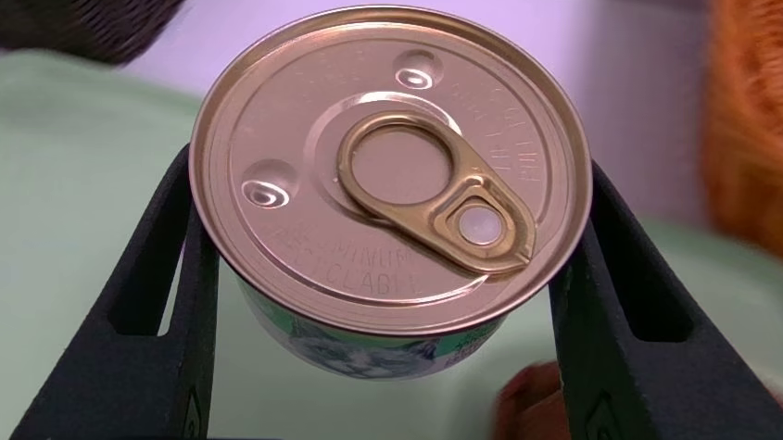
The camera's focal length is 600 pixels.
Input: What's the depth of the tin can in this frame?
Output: I'd estimate 10.1 cm.
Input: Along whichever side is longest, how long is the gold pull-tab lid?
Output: 3.6 cm or so.
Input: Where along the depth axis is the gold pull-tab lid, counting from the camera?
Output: About 9.6 cm from the camera.
